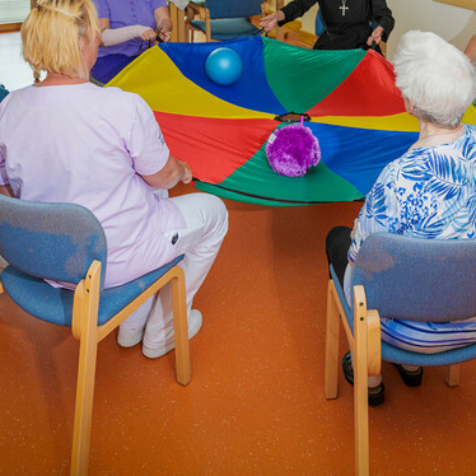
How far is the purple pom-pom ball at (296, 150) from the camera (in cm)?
358.4
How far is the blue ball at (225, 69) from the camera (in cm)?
446.1
